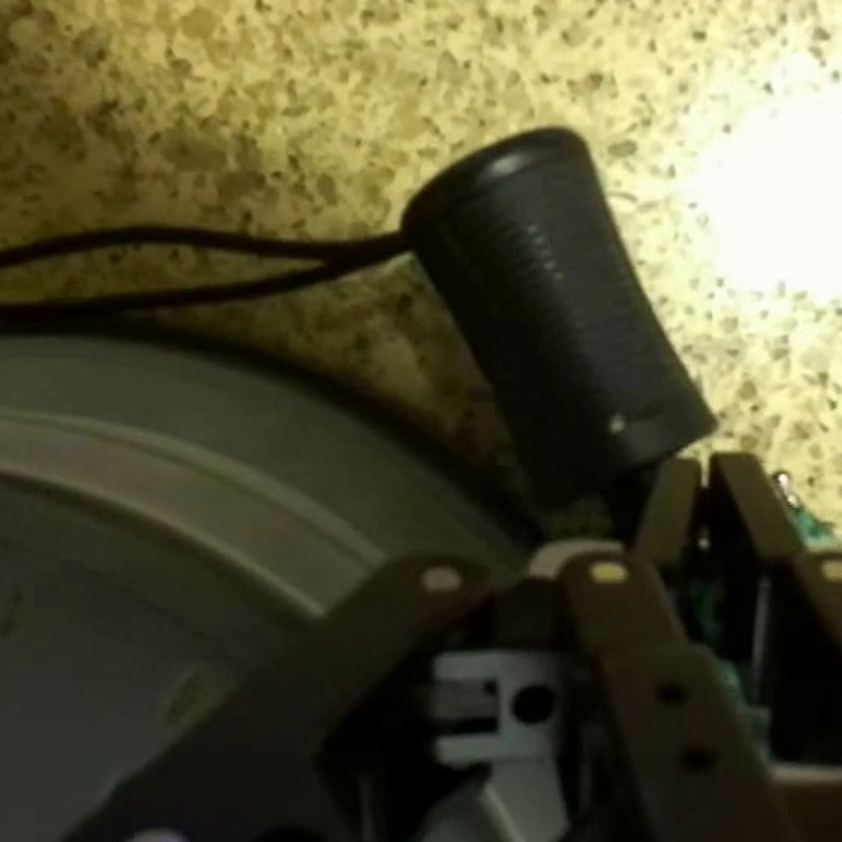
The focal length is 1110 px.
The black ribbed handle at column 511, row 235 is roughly 3 centimeters across.
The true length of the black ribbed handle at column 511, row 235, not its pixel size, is 6 centimeters.
